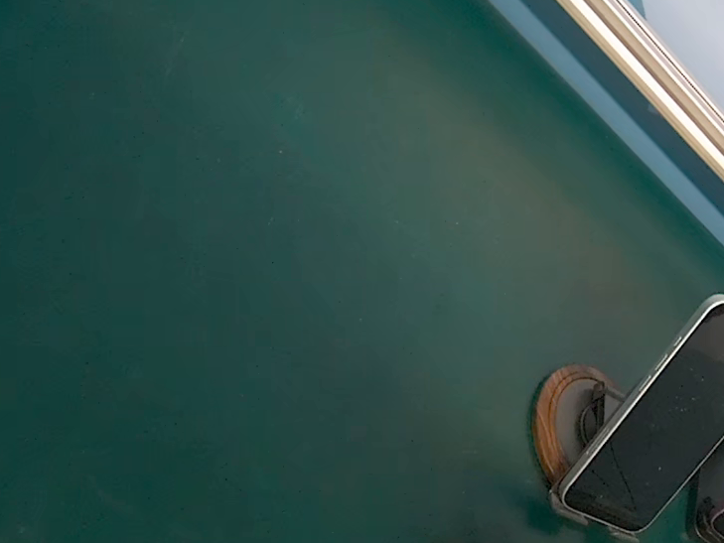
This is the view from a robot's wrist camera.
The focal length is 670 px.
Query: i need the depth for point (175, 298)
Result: I'd say 335 mm.
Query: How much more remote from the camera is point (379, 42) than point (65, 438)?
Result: 161 mm more distance.
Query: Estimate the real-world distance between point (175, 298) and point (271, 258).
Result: About 48 mm.
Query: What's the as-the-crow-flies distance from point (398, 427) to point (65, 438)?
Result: Best guess: 136 mm.
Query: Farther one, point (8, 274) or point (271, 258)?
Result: That's point (271, 258).
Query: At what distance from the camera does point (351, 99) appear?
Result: I'd say 427 mm.
